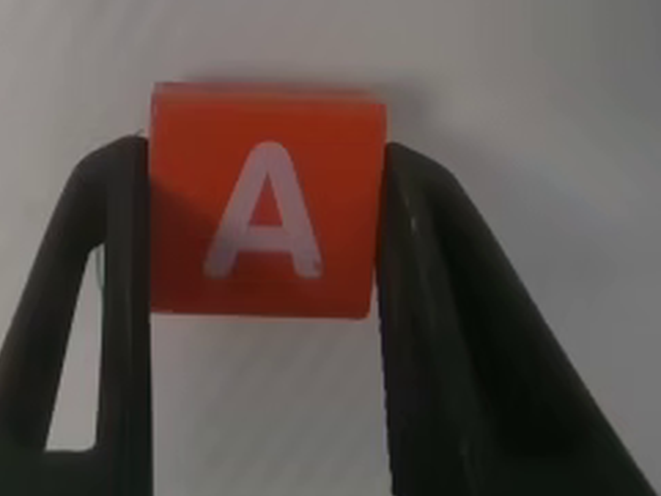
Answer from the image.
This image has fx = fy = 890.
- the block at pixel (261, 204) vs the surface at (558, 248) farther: the surface at (558, 248)
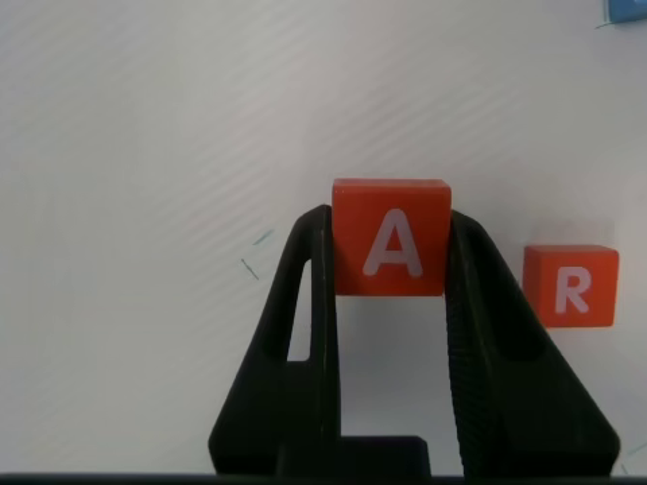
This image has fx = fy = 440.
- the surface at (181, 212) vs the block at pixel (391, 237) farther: the surface at (181, 212)
